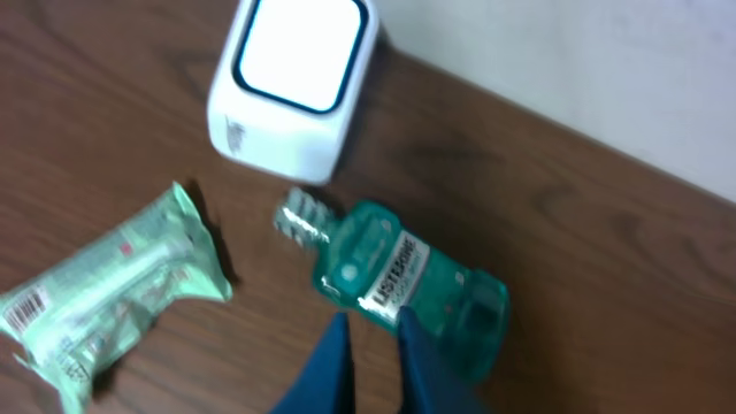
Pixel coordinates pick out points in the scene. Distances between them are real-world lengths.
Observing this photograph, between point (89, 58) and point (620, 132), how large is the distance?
451 mm

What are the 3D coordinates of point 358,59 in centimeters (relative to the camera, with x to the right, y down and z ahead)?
(-0.4, -9.2, 23.3)

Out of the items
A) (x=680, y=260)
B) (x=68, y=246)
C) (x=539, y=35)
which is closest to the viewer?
(x=68, y=246)

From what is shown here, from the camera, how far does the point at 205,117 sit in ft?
0.935

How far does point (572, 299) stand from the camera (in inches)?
12.39

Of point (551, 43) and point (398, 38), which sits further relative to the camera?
point (398, 38)

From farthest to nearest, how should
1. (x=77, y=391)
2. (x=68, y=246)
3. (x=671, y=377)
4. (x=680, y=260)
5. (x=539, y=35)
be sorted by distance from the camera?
1. (x=680, y=260)
2. (x=671, y=377)
3. (x=539, y=35)
4. (x=68, y=246)
5. (x=77, y=391)

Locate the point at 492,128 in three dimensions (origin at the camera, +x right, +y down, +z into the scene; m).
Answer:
(0.120, -0.072, 0.349)

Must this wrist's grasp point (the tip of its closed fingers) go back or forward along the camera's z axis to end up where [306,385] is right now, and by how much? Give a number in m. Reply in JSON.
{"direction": "back", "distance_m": 0.033}

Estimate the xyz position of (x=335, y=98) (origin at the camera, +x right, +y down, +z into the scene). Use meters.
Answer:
(-0.018, -0.066, 0.231)

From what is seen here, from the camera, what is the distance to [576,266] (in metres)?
0.326

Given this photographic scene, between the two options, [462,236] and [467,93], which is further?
[467,93]

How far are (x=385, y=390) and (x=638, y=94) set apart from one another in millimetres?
303

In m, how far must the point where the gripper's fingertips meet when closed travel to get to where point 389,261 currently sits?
0.137

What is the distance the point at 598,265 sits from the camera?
33.2 cm

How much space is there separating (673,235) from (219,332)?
0.420 m

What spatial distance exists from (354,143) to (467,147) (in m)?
0.104

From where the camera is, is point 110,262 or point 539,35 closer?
point 110,262

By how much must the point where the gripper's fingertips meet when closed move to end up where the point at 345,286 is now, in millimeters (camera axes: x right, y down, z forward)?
(-11, 14, 131)

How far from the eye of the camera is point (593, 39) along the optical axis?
0.266 m

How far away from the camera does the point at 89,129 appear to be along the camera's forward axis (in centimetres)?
26.3

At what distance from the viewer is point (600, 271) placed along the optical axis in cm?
33.0

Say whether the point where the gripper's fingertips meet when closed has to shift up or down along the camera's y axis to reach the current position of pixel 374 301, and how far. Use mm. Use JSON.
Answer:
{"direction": "down", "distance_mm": 23}

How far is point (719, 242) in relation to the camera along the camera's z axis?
37.5cm

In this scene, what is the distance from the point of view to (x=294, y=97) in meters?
0.228

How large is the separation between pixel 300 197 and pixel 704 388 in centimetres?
37.8
